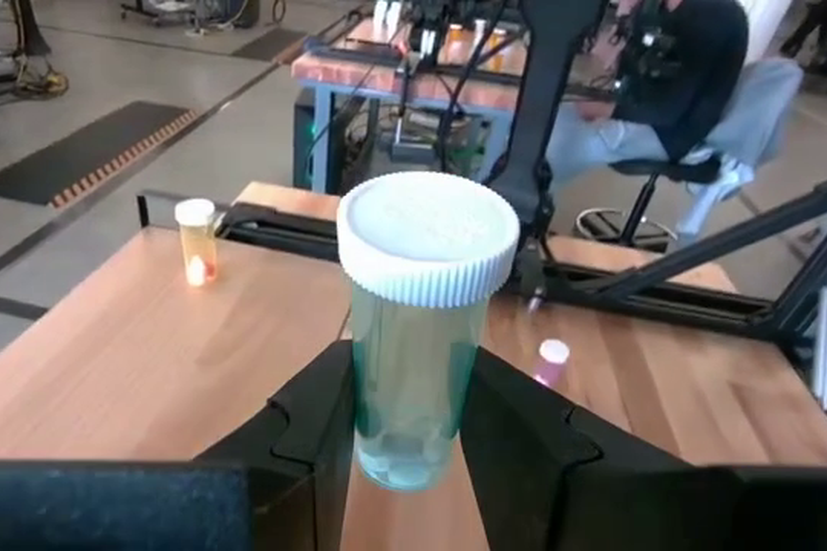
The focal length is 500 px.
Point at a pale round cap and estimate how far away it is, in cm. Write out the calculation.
Position in the image: (428, 227)
Edge pixels: (339, 239), (516, 239)
Apparent size = 516 - 339 = 177 px
Real size: about 2.6 cm
Distance = focal length * real size / apparent size = 500 * 2.6 / 177 = 7.3 cm
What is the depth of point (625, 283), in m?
0.616
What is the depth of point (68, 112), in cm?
316.5
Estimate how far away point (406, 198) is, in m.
0.080
